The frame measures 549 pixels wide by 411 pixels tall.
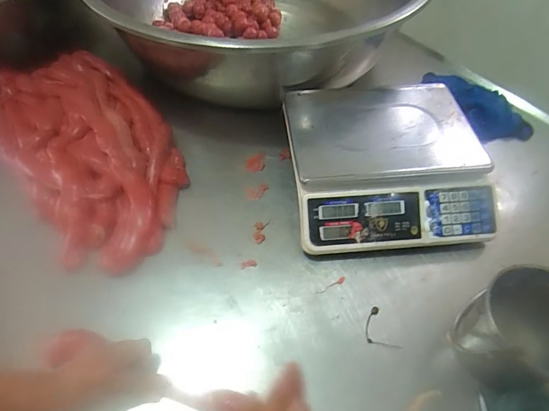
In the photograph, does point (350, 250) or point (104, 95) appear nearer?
point (350, 250)

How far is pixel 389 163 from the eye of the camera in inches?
24.62

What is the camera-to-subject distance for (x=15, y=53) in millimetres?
937

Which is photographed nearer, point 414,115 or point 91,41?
point 414,115

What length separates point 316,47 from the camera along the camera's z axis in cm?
62.4

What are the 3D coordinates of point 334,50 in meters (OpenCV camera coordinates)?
(0.102, -0.263, 0.647)

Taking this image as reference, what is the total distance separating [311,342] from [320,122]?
0.370 metres

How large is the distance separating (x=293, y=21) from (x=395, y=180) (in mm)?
666

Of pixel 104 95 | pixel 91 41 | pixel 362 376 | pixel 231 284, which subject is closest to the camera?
pixel 362 376

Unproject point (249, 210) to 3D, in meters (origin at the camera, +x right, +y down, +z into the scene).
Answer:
(-0.045, 0.009, 0.695)

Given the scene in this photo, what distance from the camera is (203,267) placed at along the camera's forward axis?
62.1 centimetres

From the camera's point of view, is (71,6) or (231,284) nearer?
(231,284)

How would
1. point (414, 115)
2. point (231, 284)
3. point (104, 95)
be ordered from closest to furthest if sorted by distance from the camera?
point (231, 284), point (414, 115), point (104, 95)

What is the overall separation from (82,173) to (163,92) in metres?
0.250

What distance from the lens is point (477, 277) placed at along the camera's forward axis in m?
0.616

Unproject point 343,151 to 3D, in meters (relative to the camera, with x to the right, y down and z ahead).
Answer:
(0.118, -0.092, 0.650)

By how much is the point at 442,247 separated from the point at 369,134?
0.226 meters

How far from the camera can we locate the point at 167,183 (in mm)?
718

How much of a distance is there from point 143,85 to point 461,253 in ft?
2.309

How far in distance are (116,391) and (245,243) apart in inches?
11.09

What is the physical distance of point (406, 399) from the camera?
504 millimetres

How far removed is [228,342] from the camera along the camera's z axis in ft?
1.826

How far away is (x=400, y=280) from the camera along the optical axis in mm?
610
